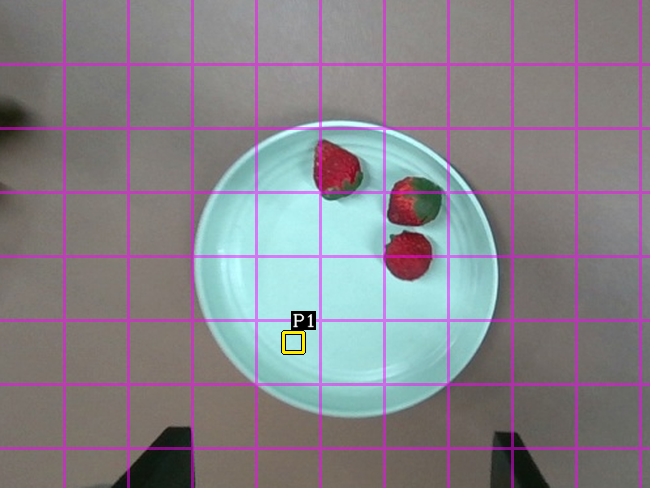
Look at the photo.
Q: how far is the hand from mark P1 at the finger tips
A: 207mm
